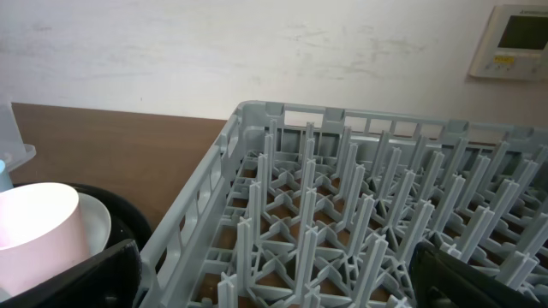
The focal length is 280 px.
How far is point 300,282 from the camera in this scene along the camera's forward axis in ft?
0.822

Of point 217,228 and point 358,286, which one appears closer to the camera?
point 358,286

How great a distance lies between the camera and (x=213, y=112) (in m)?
0.634

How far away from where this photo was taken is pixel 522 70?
0.532m

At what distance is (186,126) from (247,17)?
0.255 meters

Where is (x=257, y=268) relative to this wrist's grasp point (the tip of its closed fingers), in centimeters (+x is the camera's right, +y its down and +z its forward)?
(-1.4, 7.8, 17.6)

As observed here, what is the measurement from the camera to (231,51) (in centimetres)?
56.5

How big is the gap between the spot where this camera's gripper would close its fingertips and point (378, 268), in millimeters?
171

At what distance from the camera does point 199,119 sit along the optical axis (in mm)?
636

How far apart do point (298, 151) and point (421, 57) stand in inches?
12.41

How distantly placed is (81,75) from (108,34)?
0.406 ft

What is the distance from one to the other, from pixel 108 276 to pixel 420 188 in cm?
39.3

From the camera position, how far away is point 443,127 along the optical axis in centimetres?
43.7

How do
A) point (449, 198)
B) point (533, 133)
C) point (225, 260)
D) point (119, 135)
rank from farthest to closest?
point (119, 135) → point (533, 133) → point (449, 198) → point (225, 260)

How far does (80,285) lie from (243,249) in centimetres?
17.3

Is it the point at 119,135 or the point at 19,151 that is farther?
the point at 119,135

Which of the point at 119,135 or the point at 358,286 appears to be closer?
the point at 358,286

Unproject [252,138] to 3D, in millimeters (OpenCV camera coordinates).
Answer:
(-33, -25, 469)

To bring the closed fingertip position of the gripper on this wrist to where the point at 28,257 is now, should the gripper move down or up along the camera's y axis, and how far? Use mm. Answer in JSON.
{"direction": "down", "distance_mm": 38}

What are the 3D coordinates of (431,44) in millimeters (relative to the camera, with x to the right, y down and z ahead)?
(308, -208, 528)

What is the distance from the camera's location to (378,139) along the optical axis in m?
0.460

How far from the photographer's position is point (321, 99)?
598 mm

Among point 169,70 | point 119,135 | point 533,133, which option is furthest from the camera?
point 169,70

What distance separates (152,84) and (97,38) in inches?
5.49

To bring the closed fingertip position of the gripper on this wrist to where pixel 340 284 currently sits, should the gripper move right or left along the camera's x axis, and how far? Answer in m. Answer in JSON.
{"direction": "right", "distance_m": 0.065}

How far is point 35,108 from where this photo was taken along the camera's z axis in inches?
25.26

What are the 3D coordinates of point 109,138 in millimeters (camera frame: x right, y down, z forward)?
(-313, -29, 533)
